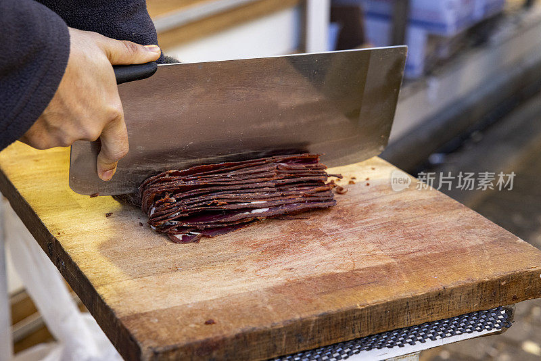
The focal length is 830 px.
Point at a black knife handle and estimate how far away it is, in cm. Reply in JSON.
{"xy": [134, 71], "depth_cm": 66.8}
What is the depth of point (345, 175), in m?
0.827
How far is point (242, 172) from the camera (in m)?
0.749
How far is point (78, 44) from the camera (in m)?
0.617
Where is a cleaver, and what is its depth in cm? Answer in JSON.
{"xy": [248, 113], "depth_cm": 74.3}
